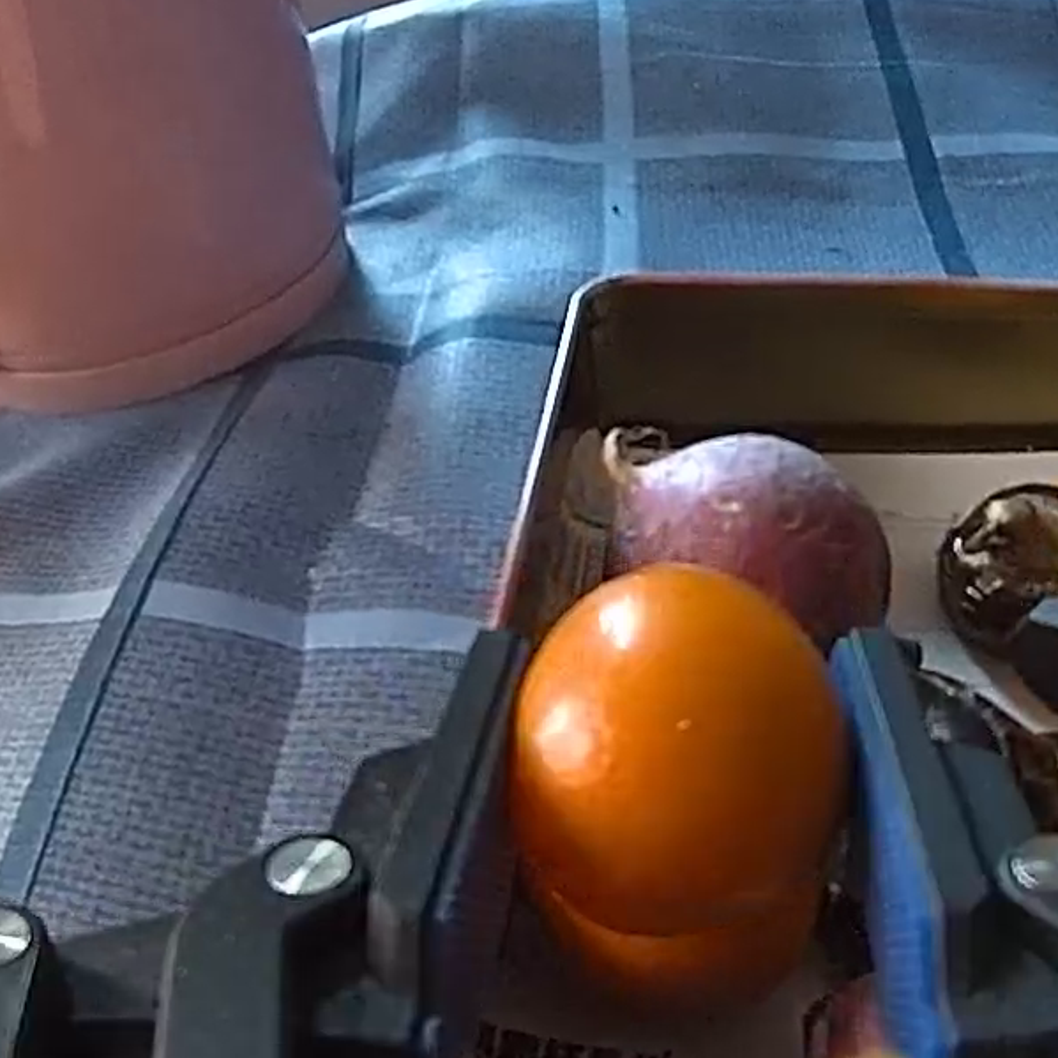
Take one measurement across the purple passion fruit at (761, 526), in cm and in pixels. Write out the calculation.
Real size ~ 4.5 cm
Endpoints: (629, 476), (890, 575)
Apparent size = sqrt((890 - 629)**2 + (575 - 476)**2) = 279 px
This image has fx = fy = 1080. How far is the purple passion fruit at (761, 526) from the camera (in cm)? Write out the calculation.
Depth = focal length * real size / apparent size = 1080 * 4.5 / 279 = 17.4 cm
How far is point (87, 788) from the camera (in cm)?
16.2
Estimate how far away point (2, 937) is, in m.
0.063
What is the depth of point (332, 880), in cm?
7.5
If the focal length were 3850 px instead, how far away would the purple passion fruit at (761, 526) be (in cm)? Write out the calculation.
Depth = focal length * real size / apparent size = 3850 * 4.5 / 279 = 62.1 cm
